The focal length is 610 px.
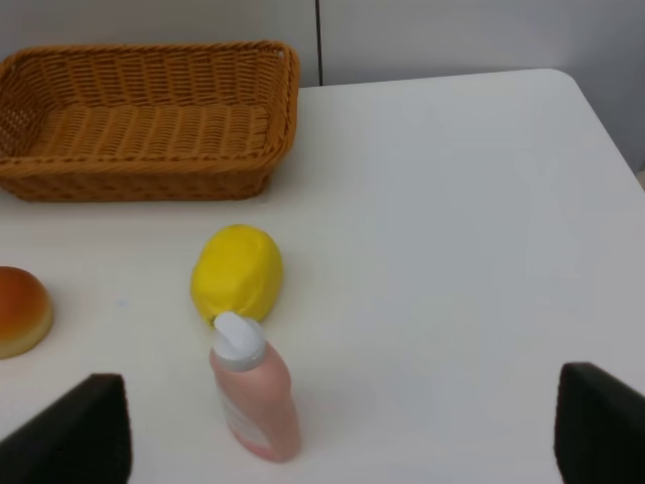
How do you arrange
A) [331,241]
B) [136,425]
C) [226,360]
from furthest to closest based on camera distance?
[331,241], [136,425], [226,360]

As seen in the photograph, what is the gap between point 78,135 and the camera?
63.8cm

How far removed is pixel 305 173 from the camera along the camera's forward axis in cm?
58.4

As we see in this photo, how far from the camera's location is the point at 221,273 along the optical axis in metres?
0.438

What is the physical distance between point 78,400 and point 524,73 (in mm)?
679

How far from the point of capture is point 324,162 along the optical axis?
595 millimetres

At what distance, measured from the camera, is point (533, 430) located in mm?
412

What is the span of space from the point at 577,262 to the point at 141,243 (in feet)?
1.199

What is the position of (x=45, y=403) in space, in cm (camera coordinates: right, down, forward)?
(-19.3, 11.1, 43.0)

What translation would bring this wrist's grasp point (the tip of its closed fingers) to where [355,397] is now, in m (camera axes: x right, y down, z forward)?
(0.019, 0.078, 0.309)

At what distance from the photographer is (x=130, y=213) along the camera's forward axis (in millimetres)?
555

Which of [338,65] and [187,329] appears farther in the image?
[338,65]

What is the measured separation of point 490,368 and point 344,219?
0.181m

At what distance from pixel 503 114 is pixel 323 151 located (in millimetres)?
194

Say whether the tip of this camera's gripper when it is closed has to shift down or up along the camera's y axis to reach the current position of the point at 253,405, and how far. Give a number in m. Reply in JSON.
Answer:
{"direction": "down", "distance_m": 0.060}

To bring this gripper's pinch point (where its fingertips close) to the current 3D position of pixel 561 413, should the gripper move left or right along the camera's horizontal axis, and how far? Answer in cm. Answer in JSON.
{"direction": "right", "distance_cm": 4.4}

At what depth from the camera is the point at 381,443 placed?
1.335 feet

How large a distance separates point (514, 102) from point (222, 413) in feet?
1.455

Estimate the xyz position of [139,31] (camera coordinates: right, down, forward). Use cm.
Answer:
(-19.6, -22.4, 65.6)

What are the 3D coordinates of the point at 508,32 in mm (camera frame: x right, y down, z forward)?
(194, -223, 655)

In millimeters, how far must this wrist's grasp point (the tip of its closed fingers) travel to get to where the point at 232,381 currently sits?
224

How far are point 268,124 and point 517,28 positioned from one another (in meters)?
0.281

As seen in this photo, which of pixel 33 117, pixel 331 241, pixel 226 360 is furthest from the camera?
pixel 33 117

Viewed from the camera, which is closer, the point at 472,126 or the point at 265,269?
the point at 265,269

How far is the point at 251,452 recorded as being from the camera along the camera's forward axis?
1.322 feet

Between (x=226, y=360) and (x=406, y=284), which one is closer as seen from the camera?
(x=226, y=360)

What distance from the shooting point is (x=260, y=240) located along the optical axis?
1.510 feet
